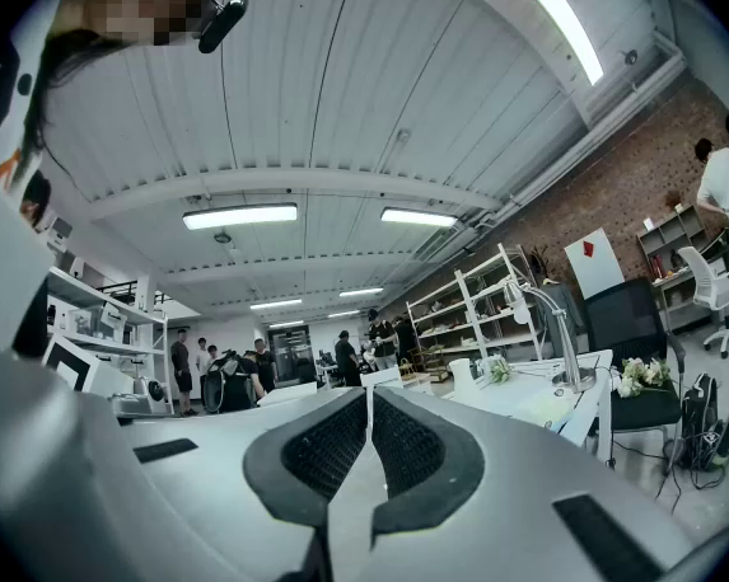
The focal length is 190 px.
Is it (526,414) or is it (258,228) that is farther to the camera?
(258,228)

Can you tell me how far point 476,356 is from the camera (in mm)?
3411

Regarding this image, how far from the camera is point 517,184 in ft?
7.75

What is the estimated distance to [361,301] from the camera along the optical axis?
529.4 cm

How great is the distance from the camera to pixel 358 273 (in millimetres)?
4657

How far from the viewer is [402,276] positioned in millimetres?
5067

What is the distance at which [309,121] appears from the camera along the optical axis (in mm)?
1251

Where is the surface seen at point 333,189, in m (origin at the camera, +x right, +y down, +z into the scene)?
(-0.362, -1.183, 2.089)

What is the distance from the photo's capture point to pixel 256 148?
1.34 metres

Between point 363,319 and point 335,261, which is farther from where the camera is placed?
point 363,319

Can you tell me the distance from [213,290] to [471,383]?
4864 mm

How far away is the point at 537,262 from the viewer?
2106 millimetres

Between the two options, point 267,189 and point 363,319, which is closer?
point 267,189

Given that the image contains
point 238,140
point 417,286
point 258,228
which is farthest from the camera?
point 417,286

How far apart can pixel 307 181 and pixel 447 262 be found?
359.9 cm

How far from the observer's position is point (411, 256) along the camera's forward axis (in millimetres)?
4041

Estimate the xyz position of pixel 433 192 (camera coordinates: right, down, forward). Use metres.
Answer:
(0.861, -1.253, 2.194)

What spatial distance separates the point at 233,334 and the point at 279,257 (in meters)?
3.18

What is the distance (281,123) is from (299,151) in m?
0.32

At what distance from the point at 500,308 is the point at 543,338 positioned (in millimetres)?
800

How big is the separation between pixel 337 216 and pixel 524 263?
118.14 inches

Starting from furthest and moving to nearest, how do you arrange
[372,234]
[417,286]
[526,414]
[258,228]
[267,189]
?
1. [417,286]
2. [372,234]
3. [258,228]
4. [267,189]
5. [526,414]

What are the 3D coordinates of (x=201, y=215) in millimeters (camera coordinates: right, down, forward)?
(-1527, -709, 1429)
